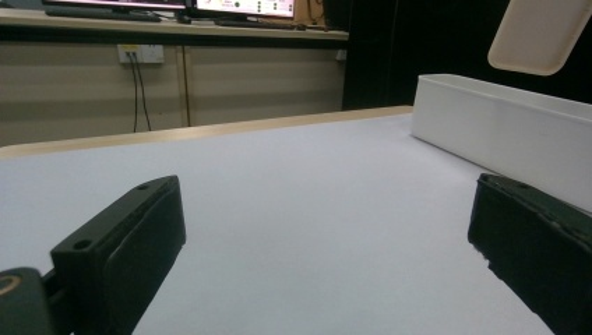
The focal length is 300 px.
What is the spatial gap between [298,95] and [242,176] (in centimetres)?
149.8

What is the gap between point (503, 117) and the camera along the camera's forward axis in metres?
0.37

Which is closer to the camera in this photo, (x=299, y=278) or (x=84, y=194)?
(x=299, y=278)

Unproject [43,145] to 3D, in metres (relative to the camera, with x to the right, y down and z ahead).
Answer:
(-0.340, -0.030, 0.405)

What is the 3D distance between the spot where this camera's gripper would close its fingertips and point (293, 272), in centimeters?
13.0

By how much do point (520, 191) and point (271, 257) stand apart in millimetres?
185

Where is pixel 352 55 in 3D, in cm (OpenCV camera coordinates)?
(26.1, -52.5, 140.7)

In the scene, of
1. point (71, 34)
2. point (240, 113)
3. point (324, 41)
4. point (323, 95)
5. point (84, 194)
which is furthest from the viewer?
point (323, 95)

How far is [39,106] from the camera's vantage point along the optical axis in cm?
115.4

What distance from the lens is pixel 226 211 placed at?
0.28m

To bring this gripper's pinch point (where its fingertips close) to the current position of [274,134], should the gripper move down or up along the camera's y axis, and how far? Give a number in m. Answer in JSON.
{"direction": "up", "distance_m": 0.057}

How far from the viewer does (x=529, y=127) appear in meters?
0.35

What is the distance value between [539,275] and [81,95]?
1496 millimetres

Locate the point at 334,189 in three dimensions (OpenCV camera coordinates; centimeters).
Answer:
(4.1, 2.3, 33.1)

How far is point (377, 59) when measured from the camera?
144.3 centimetres

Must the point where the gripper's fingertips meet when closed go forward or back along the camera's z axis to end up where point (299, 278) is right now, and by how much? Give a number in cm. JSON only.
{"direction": "forward", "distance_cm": 10.4}

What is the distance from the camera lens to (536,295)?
0.07m

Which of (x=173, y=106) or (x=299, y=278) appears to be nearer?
(x=299, y=278)

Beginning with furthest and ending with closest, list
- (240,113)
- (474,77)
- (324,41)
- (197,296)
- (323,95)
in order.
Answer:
(323,95) → (240,113) → (324,41) → (474,77) → (197,296)

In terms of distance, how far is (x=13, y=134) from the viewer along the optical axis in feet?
3.77

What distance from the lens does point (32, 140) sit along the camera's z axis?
3.887 feet

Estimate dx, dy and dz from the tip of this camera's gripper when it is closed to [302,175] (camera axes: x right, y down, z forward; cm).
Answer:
(-0.3, 0.1, 23.8)

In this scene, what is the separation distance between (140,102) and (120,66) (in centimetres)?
16.5

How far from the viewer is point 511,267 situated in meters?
0.07

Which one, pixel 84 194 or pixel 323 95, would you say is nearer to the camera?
pixel 84 194

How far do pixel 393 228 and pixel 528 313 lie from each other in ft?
0.36

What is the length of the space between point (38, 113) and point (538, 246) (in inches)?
60.32
